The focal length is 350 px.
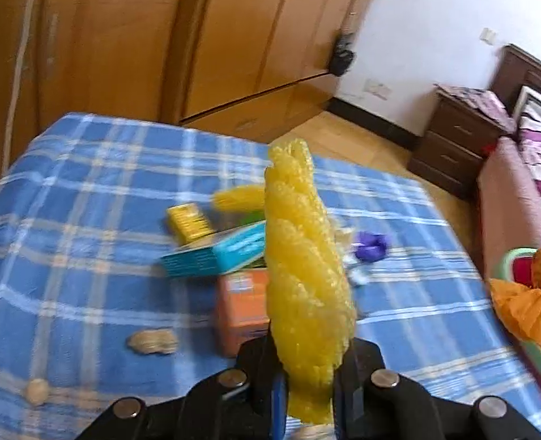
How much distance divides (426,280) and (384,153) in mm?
1856

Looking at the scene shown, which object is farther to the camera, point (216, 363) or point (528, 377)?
point (528, 377)

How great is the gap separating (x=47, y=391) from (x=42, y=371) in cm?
1.7

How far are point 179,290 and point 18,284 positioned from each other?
136mm

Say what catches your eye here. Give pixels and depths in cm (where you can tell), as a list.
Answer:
- orange box (242, 307): 21.1 cm
- teal box (228, 253): 21.2 cm
- nightstand (460, 142): 171.7 cm
- purple wrapper (372, 247): 34.1 cm
- blue plaid table (63, 199): 30.4 cm
- yellow foam fruit net (304, 267)

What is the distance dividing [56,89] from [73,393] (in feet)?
2.39

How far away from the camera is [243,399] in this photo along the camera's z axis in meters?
0.07

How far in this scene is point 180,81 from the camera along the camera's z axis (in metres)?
0.87

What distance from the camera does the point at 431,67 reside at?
189.6 centimetres

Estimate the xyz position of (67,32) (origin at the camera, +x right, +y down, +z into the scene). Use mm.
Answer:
(-455, -400, 584)

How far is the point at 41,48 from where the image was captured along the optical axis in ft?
1.91

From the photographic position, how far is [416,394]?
0.208ft

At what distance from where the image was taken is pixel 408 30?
185.0cm

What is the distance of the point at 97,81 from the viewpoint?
0.70 metres

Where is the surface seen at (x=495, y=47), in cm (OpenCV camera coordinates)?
(134.8, -108.3, 162.3)

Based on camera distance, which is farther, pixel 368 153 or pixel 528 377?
pixel 368 153

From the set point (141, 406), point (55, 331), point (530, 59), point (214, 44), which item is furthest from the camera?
point (530, 59)

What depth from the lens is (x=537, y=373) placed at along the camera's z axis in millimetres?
266
